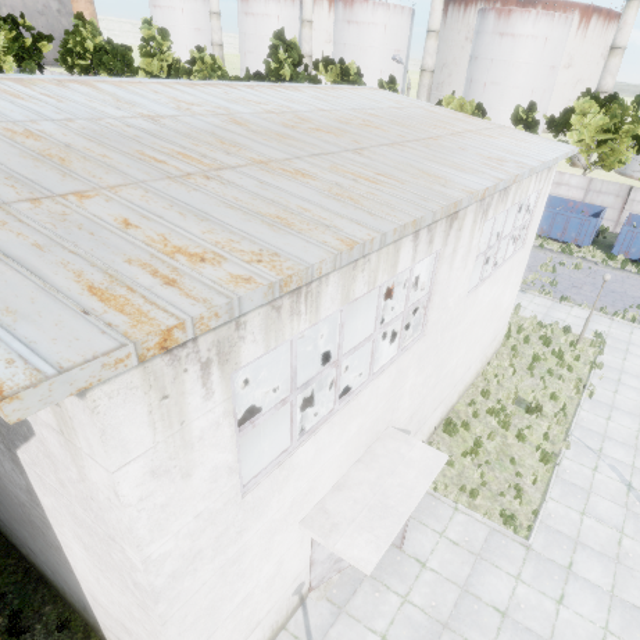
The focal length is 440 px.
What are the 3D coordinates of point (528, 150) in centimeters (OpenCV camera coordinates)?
(607, -486, 1272)

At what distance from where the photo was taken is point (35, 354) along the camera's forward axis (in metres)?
3.09

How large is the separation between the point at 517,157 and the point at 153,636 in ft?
41.4

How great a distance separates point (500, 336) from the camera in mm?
17820

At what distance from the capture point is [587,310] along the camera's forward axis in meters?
22.2

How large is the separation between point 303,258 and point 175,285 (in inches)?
53.6

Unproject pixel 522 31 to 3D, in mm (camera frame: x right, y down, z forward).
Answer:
(27097, -37946, 59663)

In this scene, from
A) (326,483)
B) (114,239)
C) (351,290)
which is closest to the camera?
(114,239)

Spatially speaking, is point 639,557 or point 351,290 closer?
point 351,290

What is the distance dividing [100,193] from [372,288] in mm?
3704

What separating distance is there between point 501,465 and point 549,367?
6725 mm

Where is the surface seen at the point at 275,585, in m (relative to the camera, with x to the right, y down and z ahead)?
(-0.78, 4.80, 7.76)

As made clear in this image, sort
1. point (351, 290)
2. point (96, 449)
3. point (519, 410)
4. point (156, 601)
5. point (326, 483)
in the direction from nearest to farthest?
point (96, 449), point (156, 601), point (351, 290), point (326, 483), point (519, 410)

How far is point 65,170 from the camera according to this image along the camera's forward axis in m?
5.93

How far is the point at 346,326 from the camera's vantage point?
16.9 meters

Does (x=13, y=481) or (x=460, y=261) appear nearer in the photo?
(x=13, y=481)

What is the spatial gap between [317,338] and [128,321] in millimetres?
15254

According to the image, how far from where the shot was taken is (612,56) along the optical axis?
55291 mm

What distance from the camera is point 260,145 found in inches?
330

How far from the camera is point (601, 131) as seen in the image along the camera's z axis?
35970mm

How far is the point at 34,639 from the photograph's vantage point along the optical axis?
8.61m

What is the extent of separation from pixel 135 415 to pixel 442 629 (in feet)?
28.0
